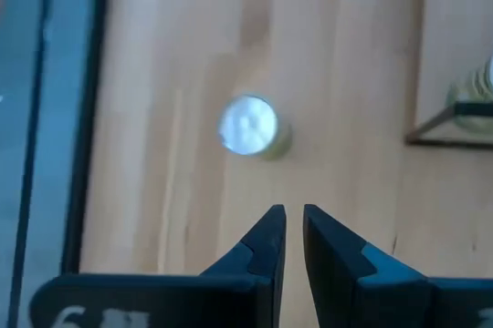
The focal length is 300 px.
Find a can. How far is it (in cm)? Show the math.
Pixel: (255, 132)
Endpoints: (250, 156), (261, 97)
Size in the image = √((261 - 250)² + (156 - 97)²) = 60 px
Actual size ≈ 6.6 cm
Depth = focal length · actual size / size in the image = 300 · 6.6 / 60 = 33.0 cm
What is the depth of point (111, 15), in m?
0.492
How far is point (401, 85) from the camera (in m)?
0.378
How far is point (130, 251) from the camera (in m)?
0.464
